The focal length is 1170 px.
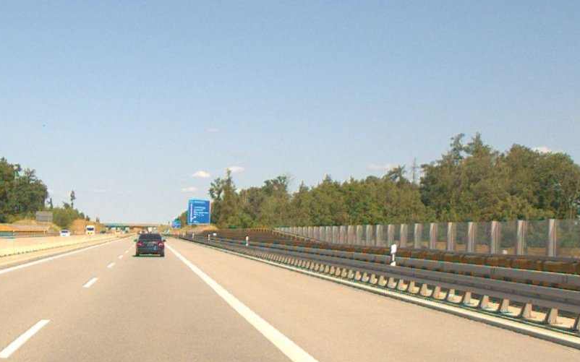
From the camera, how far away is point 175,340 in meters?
16.2

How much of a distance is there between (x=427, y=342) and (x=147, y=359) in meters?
4.57

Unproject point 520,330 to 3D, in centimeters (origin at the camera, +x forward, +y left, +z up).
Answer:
(1902, -366, -229)

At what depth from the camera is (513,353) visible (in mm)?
15215

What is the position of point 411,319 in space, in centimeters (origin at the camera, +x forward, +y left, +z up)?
(2071, -212, -232)

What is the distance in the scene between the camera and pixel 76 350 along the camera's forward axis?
14.6 m

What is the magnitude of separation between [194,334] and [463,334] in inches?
161

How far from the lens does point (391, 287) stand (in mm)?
31236

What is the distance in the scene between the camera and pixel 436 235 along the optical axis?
111 feet

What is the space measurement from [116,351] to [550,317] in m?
8.55

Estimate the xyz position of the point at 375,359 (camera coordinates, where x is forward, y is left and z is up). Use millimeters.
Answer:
(14239, -1029, -2063)

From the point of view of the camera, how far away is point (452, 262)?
26431 millimetres

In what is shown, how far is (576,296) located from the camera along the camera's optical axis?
729 inches

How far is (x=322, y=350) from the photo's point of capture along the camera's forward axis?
15.3 m

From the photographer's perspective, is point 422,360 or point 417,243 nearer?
point 422,360

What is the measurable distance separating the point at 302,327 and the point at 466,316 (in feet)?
14.0

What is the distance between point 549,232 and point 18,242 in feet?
147

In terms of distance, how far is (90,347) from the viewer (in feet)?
49.5

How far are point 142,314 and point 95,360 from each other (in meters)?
7.41
